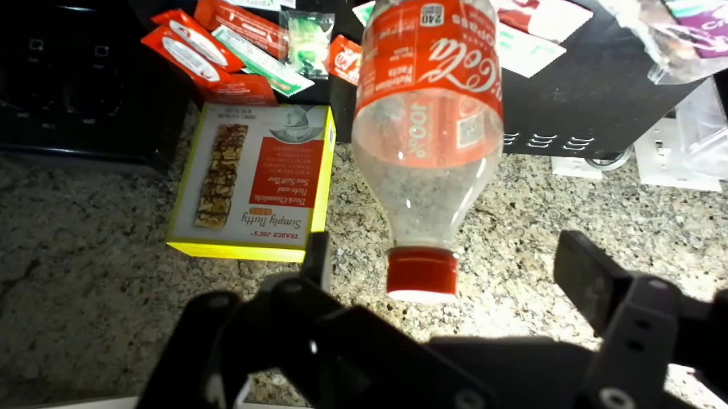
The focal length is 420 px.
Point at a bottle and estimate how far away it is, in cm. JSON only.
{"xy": [428, 120], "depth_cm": 17.1}
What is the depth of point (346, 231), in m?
0.54
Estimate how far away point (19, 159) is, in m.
0.51
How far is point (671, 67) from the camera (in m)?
0.30
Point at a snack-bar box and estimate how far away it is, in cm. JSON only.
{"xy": [251, 203], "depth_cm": 39.5}
